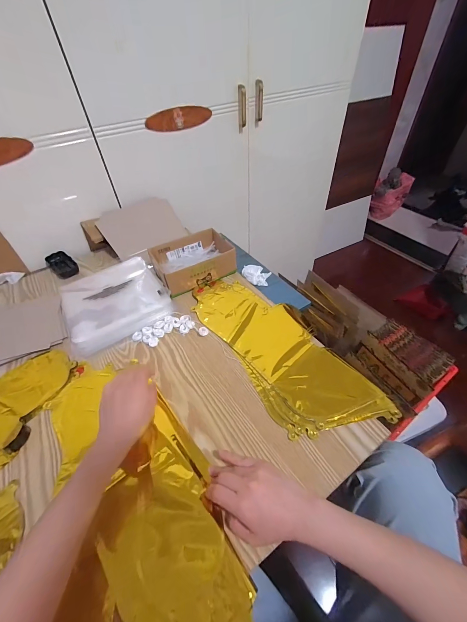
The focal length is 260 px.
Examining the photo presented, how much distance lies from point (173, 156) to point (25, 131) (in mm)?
346

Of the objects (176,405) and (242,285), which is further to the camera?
(242,285)

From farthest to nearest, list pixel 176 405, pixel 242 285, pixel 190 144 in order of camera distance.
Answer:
pixel 190 144
pixel 242 285
pixel 176 405

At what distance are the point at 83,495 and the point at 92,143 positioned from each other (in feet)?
2.456

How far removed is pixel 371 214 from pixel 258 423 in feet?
8.712

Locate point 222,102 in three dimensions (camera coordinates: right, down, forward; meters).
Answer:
(-0.034, -0.627, 0.791)

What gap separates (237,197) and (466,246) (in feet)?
4.601

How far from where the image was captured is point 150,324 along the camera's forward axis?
557mm

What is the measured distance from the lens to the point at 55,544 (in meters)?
0.263

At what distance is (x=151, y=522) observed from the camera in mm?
331

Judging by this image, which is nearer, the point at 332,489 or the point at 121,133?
the point at 332,489

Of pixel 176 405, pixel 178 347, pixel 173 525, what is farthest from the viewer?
pixel 178 347

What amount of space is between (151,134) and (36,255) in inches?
17.81

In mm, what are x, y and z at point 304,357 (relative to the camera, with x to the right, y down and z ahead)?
(132, 86, 489)

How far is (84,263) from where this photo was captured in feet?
2.411

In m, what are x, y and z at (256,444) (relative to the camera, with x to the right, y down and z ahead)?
(0.034, 0.202, 0.395)

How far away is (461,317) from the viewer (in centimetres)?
163.0

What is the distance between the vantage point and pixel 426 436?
32.76 inches

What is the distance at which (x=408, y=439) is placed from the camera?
83.3cm

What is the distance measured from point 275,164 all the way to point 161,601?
1.667 m

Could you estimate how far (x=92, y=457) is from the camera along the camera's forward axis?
1.045 ft

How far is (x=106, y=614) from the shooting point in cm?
28.3

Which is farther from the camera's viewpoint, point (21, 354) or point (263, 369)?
point (21, 354)
